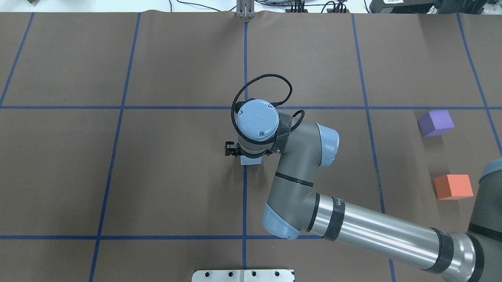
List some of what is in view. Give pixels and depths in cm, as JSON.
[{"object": "aluminium frame post", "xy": [245, 8], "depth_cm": 99.1}, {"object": "purple foam block", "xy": [434, 122], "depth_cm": 82.1}]
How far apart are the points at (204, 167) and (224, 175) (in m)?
0.065
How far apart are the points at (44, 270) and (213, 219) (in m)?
0.454
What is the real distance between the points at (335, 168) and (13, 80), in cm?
109.3
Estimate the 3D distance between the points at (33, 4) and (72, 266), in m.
1.116
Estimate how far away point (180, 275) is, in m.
0.723
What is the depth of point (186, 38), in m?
0.995
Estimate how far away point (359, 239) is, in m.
0.476
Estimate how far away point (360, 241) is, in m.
0.477
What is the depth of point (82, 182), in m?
0.804
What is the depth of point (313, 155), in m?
0.490
